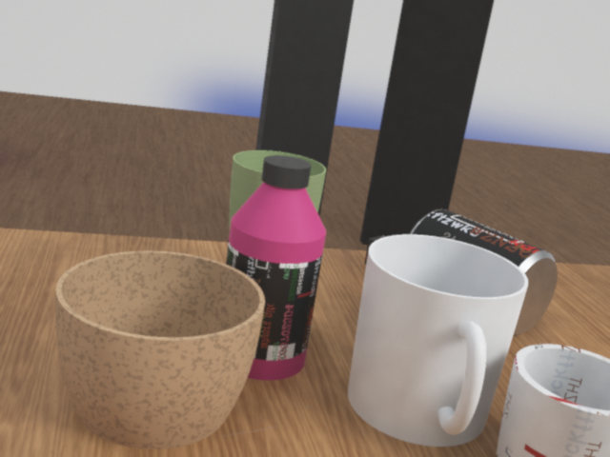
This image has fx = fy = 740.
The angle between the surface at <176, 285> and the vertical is 4°.
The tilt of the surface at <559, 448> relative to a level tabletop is 87°.
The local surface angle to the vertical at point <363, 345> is 2°.
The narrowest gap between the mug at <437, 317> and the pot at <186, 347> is 63 mm.
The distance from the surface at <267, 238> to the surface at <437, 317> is 113 mm.
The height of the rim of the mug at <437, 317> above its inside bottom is 96 mm.
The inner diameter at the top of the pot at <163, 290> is 109 mm.
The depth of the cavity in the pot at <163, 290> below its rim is 71 mm.
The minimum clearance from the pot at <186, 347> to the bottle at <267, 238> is 5 mm.
